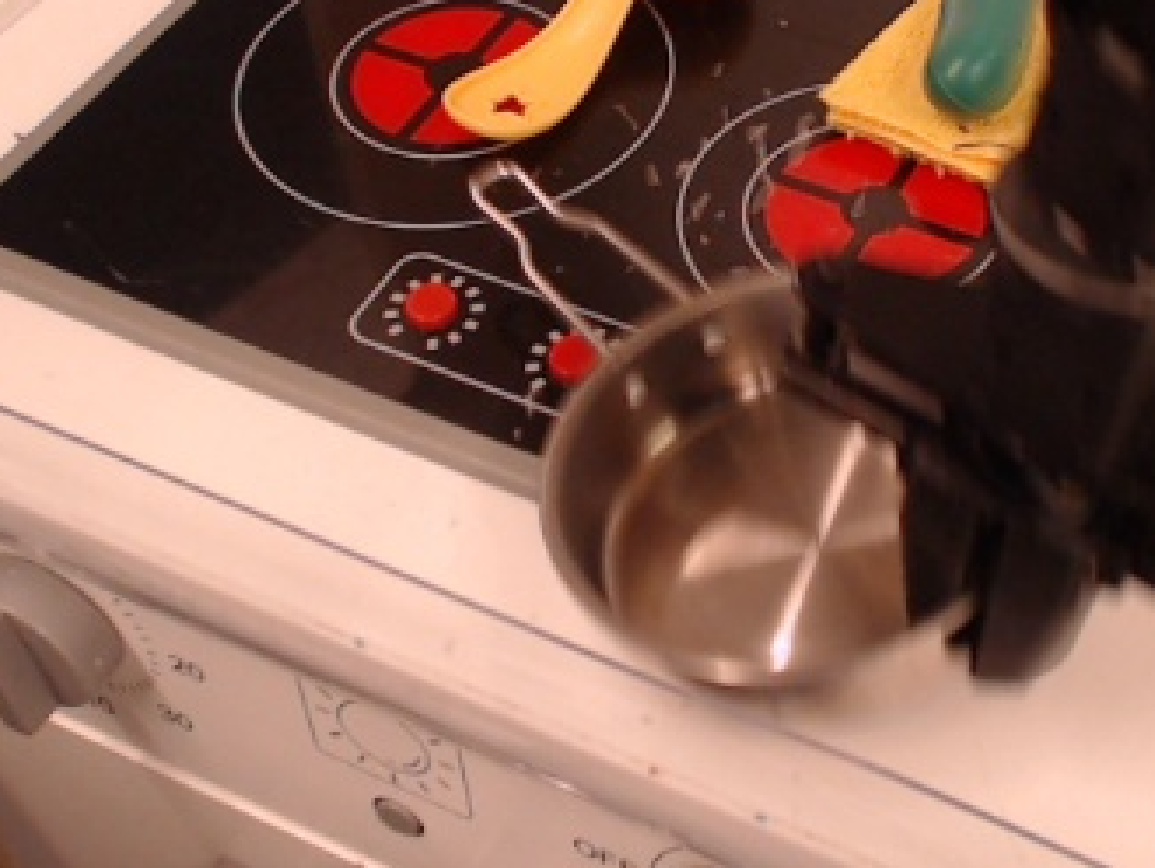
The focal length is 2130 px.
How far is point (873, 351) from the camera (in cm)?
37.5
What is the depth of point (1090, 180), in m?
0.308
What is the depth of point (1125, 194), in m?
0.302
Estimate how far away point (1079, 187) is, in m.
0.310
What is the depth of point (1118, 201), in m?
0.304
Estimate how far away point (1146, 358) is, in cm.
32.6
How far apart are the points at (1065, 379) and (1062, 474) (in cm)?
3.3
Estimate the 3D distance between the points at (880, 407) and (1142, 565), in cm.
5.4
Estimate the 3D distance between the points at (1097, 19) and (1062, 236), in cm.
3.4
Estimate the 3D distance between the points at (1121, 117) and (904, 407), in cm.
9.3
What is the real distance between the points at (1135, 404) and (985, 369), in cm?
2.5
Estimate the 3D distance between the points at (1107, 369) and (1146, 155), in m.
0.044
